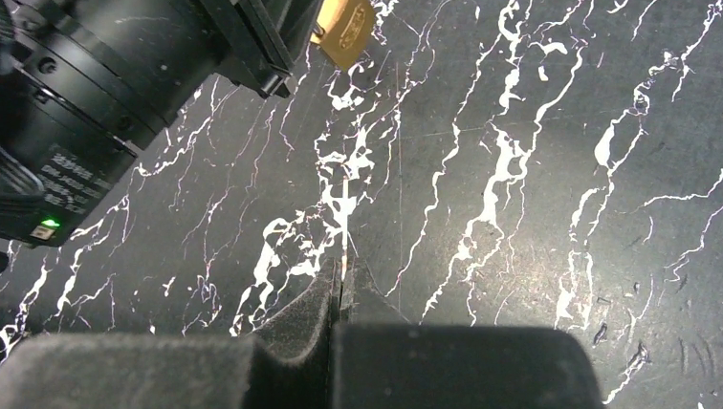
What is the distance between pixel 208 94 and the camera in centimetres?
35.8

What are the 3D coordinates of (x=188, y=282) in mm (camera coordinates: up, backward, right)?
(-60, -316, -132)

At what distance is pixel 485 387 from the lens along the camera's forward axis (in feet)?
0.10

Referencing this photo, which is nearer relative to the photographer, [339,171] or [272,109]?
[339,171]

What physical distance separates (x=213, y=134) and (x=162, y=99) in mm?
186

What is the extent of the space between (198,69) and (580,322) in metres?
0.24

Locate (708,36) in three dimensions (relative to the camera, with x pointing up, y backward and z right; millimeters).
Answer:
(104, -255, 215)

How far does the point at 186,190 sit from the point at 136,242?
0.197 feet

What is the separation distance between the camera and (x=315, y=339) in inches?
2.90

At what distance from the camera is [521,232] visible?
0.842 ft

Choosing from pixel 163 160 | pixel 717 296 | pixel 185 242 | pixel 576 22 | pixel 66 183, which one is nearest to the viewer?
pixel 66 183

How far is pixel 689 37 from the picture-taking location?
258 mm

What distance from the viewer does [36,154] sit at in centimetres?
14.0

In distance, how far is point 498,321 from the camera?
24.7cm

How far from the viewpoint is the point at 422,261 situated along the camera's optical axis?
0.884 ft

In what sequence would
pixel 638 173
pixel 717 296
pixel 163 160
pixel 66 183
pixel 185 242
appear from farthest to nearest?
pixel 163 160 > pixel 185 242 > pixel 638 173 > pixel 717 296 > pixel 66 183

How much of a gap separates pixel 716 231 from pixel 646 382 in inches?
3.67

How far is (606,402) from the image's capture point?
0.723 ft

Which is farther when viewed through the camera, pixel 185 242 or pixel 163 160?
pixel 163 160

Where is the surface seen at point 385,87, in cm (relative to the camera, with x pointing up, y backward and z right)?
(8.7, -31.1, 1.8)

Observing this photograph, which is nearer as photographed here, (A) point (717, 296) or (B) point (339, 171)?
(A) point (717, 296)

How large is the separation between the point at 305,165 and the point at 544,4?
205mm

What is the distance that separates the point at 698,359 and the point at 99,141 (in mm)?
301
